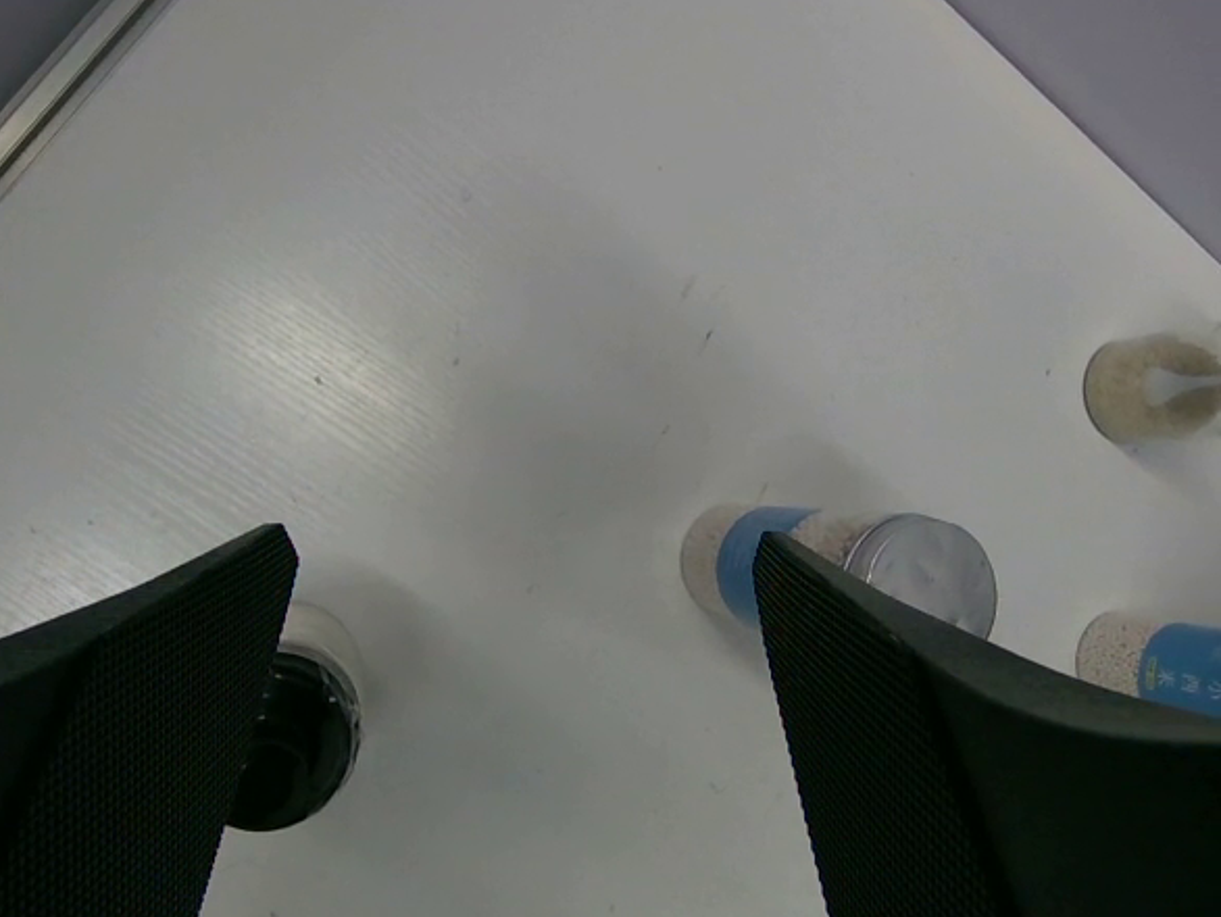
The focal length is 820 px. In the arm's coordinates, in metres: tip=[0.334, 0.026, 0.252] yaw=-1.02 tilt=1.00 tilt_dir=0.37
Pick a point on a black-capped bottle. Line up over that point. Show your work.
Black-capped bottle: at (292, 711)
Where the gripper would land: (405, 528)
Gap right in the picture ≈ -0.043 m
Gap up in the picture ≈ -0.056 m
Picture right, in the arm's axes = (cos(yaw), sin(yaw)) = (cos(-1.02), sin(-1.02)) = (0.523, -0.852)
Picture up, in the arm's axes = (-sin(yaw), cos(yaw)) = (0.852, 0.523)
Move = gap right × picture right + gap up × picture up = -0.043 × (0.523, -0.852) + (-0.056) × (0.852, 0.523) = (-0.070, 0.007) m
New position = tip + move = (0.334, 0.026) + (-0.070, 0.007) = (0.264, 0.033) m
Length of the move = √((-0.070)² + 0.007²) = 0.070 m
Lined up before the move (within 0.02 m)? 0.070 ≥ 0.02, so no
